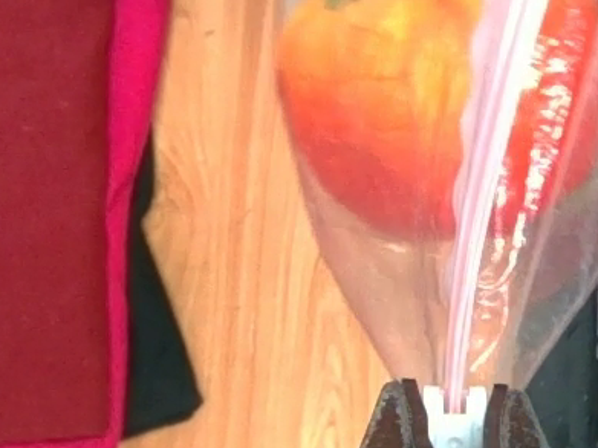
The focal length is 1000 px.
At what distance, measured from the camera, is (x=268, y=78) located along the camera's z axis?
1.529 feet

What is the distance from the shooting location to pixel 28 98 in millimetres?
436

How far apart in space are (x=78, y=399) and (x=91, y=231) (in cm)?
7.0

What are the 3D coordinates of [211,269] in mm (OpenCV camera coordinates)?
(-37, 21, 461)

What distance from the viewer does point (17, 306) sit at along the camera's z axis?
0.43 m

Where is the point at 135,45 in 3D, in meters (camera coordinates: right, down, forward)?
(-0.068, -0.077, 0.456)

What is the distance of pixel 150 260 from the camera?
462mm

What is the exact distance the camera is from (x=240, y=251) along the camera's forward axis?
460mm

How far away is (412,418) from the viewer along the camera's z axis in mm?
127

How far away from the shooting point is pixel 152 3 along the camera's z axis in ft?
1.51

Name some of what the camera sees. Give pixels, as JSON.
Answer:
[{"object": "zipper", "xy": [522, 26]}]

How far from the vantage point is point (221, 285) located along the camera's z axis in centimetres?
46.0
